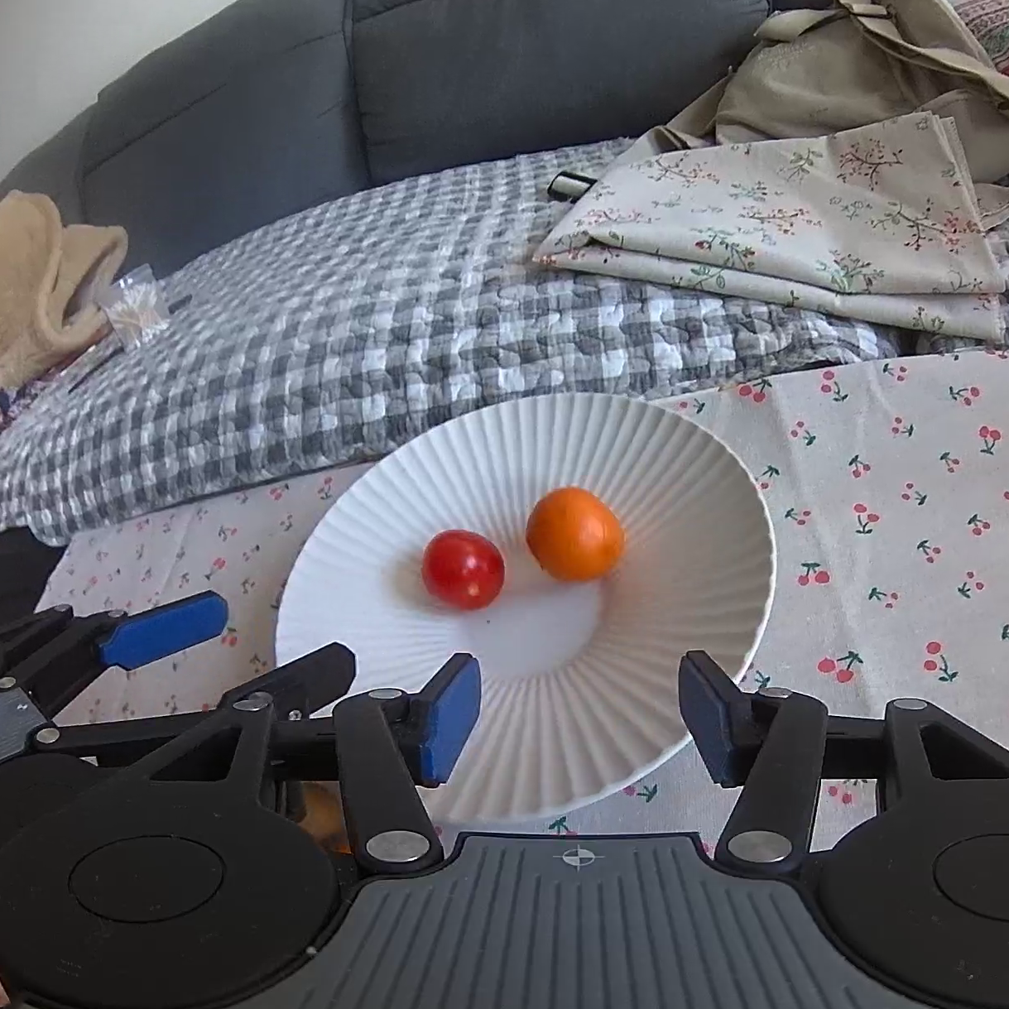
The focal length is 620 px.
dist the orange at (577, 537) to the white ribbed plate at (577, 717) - 0.08 meters
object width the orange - 0.04 meters
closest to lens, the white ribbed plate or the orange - The white ribbed plate
